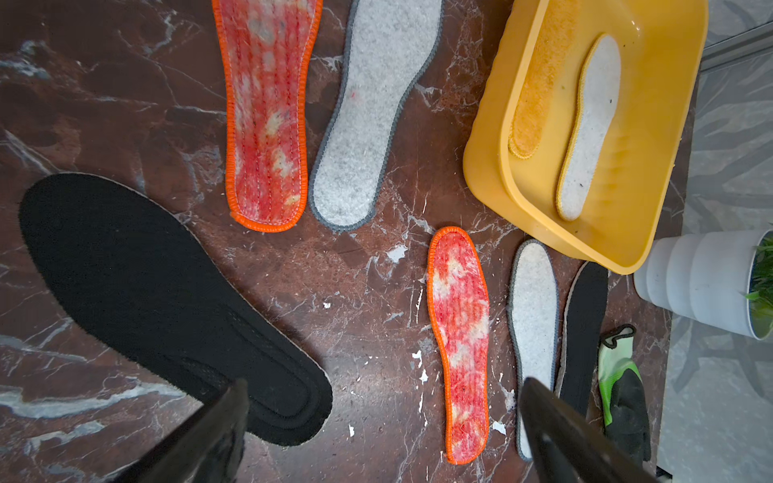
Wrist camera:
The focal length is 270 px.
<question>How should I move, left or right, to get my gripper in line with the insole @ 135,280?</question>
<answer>left</answer>
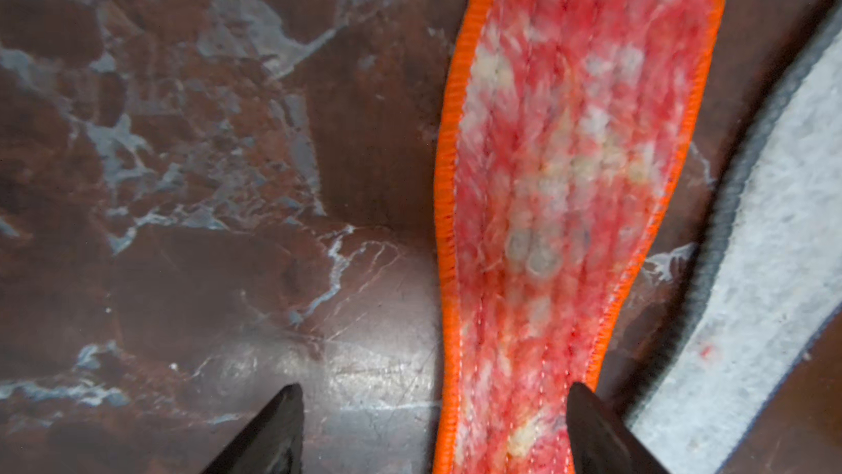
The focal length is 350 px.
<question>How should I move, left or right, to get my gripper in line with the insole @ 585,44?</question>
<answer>right</answer>
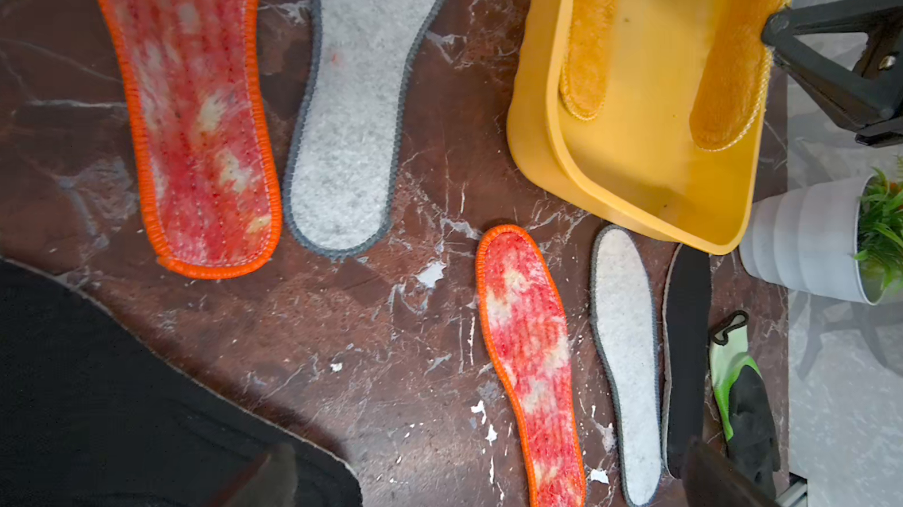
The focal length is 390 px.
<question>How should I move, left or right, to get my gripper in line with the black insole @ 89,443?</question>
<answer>left</answer>
